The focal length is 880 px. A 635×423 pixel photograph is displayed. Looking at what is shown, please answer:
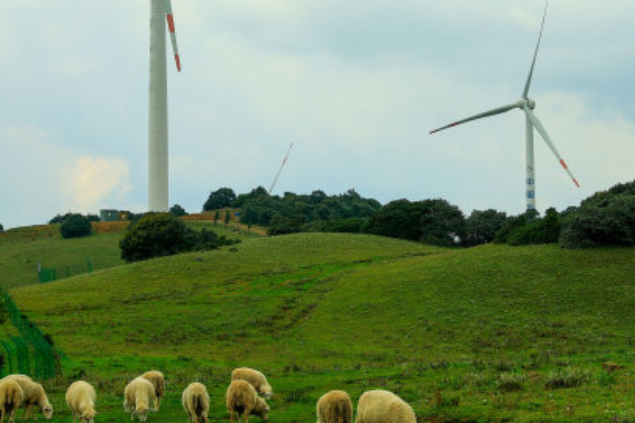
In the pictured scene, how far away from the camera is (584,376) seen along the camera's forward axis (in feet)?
91.3

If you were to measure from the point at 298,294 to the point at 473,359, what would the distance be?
120 ft

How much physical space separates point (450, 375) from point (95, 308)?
143 ft

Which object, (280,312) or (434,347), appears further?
(280,312)

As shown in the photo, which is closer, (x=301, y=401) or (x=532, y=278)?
(x=301, y=401)

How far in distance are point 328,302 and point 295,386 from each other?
3718 centimetres

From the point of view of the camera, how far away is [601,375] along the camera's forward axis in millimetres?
28225

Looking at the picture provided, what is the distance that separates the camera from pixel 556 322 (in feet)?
200

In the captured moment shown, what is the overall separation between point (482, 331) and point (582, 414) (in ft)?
127

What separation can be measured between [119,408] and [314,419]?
6787 mm

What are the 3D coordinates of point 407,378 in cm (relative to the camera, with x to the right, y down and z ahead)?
(366, 663, 3550)

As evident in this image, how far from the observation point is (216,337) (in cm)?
6008

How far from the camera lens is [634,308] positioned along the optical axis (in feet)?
214

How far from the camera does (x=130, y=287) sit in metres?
82.0

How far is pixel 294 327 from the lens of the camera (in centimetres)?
6460

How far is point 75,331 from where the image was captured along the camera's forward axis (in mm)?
59642

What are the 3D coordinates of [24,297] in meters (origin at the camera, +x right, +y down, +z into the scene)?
(-25.51, 7.35, 80.74)

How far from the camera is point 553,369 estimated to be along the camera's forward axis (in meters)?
33.9

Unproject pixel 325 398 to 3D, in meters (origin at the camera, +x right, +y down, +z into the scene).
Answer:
(0.24, 4.65, 22.46)

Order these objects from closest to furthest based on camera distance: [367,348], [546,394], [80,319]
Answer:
[546,394] → [367,348] → [80,319]

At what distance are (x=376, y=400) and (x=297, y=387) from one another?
15.2 m

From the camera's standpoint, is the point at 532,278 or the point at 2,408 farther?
the point at 532,278

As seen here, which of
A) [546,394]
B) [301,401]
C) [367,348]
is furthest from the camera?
[367,348]
